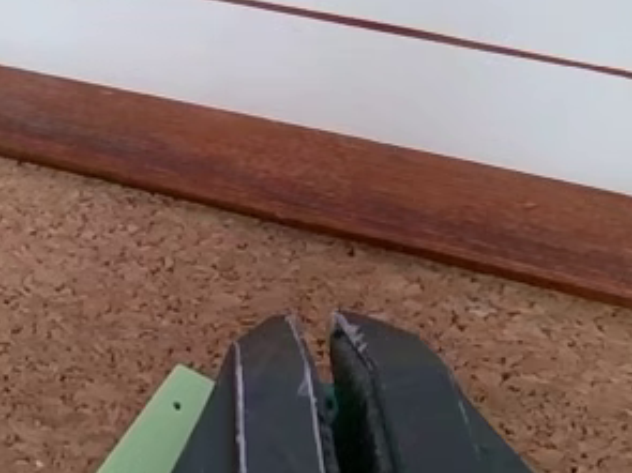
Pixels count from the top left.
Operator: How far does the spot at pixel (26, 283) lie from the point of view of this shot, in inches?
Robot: ~4.9 inches
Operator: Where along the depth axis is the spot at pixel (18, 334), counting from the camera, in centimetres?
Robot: ~11.9 centimetres
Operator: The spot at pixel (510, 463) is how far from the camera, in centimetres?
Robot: ~6.9 centimetres
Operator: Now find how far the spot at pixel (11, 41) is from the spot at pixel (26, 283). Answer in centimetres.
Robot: ~5.7 centimetres
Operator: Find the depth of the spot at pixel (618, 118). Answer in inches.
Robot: ~5.7 inches
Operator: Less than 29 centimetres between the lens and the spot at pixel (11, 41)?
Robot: yes
